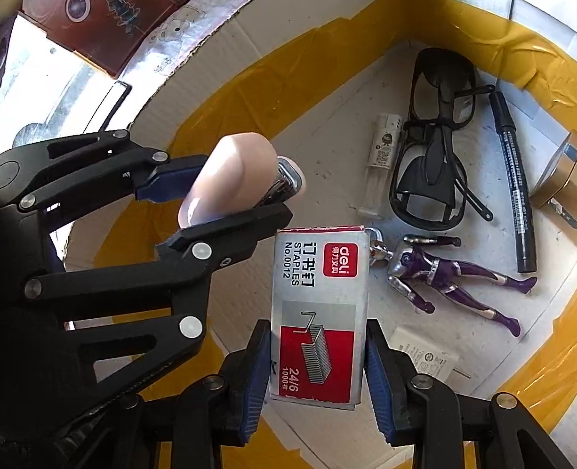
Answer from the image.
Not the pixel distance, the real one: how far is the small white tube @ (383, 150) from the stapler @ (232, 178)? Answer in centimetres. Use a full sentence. As the crow flies, the small white tube @ (383, 150) to the stapler @ (232, 178) is 12.5 centimeters.
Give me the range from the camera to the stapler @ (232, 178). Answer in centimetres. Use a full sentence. The depth at the stapler @ (232, 178) is 10.5 centimeters.
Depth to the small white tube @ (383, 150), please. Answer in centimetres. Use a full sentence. The photo places the small white tube @ (383, 150) at a depth of 18.8 centimeters.
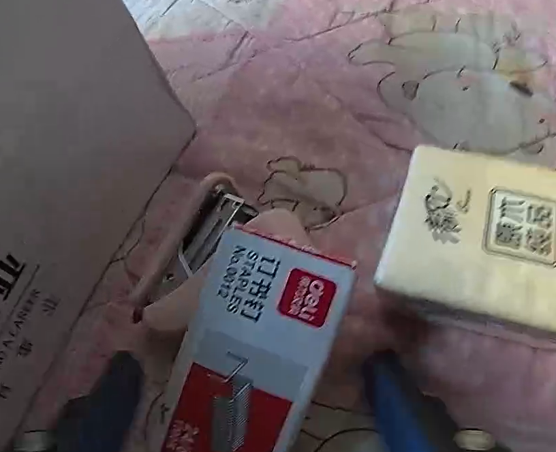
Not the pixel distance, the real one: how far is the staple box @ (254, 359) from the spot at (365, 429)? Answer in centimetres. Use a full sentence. As the crow flies, the staple box @ (254, 359) to the spot at (365, 429) is 4.3 centimeters.
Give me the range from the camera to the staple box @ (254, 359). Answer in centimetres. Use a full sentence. The depth at the staple box @ (254, 359) is 9.8 centimeters.
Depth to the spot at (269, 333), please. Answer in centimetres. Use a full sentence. The photo places the spot at (269, 333) at a depth of 9.8 centimeters.
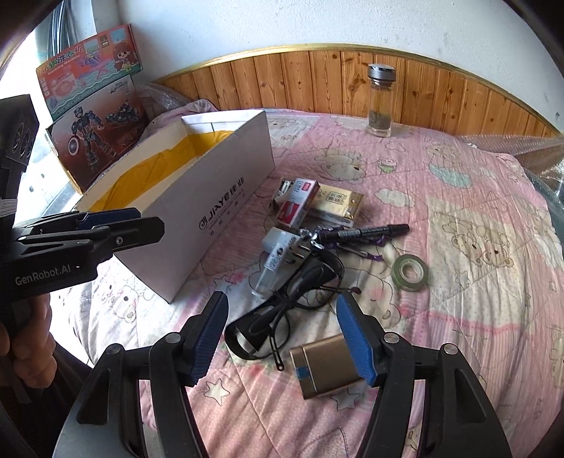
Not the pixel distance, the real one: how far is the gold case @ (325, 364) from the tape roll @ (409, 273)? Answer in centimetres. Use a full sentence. As the crow flies, the gold case @ (325, 364) to the tape roll @ (409, 273) is 15.4 centimeters.
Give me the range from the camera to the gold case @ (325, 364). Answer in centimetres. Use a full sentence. The depth at the gold case @ (325, 364) is 14.6 centimeters.
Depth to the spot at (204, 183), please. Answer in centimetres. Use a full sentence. The photo places the spot at (204, 183) at a depth of 24.6 centimeters.
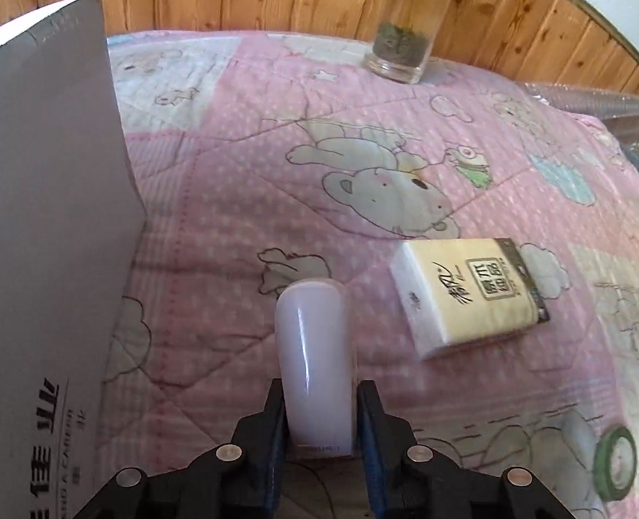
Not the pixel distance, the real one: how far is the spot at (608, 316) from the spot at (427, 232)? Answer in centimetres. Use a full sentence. As the crow flies, the spot at (608, 316) to the spot at (427, 232) is 16.8 centimeters.
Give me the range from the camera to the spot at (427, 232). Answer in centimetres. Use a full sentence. The depth at the spot at (427, 232) is 18.8 centimeters.
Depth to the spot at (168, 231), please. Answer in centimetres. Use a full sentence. The photo places the spot at (168, 231) at a depth of 15.9 centimeters.
